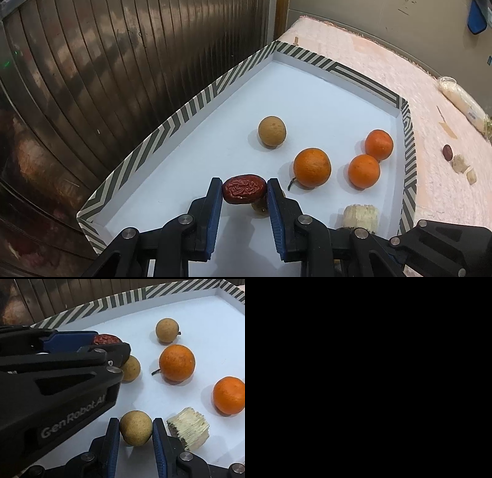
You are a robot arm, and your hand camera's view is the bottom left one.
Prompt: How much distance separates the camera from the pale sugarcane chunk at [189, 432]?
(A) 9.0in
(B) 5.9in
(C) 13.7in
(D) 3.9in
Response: D

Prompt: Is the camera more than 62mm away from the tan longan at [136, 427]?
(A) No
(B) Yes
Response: B

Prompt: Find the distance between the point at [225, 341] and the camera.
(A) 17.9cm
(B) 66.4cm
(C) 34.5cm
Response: A

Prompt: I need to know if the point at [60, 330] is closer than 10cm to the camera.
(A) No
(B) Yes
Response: A

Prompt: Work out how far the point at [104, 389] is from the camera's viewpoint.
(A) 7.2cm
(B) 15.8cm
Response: A

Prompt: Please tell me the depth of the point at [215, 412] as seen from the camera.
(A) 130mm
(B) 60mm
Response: A

